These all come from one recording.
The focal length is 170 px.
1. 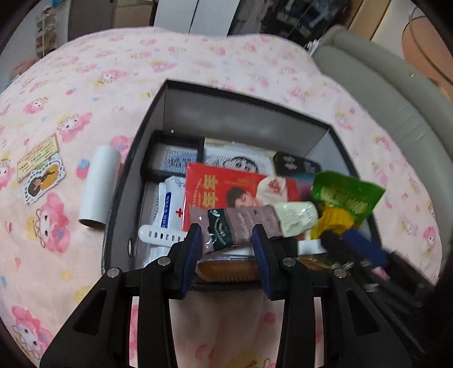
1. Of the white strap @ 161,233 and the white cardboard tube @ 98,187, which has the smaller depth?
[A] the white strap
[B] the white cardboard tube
A
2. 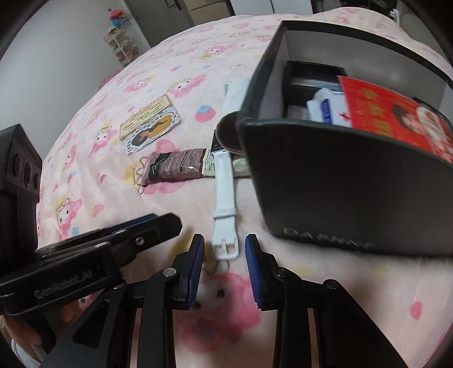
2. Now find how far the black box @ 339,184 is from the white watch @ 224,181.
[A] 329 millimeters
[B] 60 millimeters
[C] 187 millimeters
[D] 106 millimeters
D
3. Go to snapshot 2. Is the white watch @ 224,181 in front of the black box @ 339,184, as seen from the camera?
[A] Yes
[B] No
B
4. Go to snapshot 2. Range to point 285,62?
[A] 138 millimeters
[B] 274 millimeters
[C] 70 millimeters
A
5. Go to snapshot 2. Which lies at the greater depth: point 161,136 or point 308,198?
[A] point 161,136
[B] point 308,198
A
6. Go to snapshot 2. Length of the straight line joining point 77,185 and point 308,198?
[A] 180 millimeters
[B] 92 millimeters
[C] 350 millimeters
C
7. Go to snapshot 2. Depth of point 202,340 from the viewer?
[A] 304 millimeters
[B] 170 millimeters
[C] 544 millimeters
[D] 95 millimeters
D
